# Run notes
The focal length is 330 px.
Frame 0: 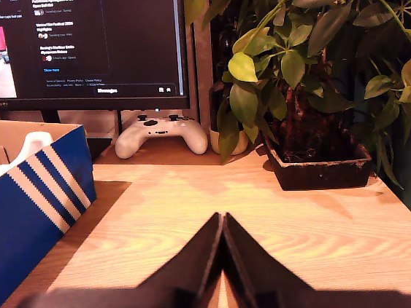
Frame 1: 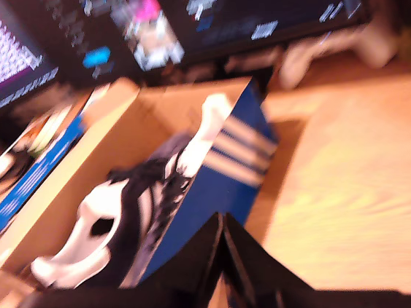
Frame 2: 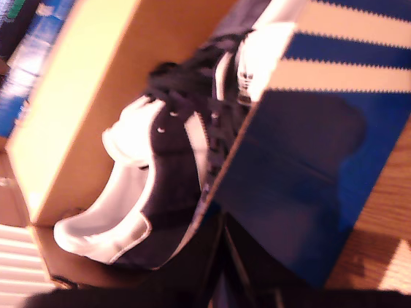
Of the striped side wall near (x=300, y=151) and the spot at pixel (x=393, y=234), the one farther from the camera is the spot at pixel (x=393, y=234).
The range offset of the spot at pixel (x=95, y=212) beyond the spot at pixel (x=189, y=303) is 19.3cm.
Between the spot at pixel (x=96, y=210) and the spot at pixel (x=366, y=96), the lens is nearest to the spot at pixel (x=366, y=96).
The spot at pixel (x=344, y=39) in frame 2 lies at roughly 13.5cm from the camera.
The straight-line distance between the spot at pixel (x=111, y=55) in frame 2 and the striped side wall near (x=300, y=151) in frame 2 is 18.9cm.
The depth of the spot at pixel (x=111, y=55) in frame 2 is 27.0cm.
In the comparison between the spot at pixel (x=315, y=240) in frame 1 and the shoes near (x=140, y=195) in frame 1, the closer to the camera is the spot at pixel (x=315, y=240) in frame 1.
